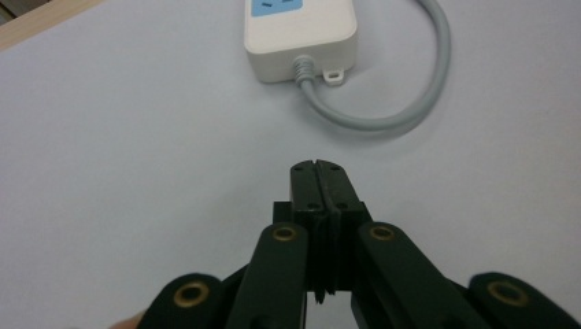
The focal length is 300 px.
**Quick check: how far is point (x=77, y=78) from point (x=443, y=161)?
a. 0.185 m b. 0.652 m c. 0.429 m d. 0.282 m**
d

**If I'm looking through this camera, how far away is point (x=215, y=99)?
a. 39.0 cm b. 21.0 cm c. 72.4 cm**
b

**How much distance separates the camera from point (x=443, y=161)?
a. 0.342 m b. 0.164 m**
b

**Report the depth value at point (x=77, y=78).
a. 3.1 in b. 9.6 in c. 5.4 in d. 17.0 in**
b

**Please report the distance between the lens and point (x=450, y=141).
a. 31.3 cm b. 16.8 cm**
b

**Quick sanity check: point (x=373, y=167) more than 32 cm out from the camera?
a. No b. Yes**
a

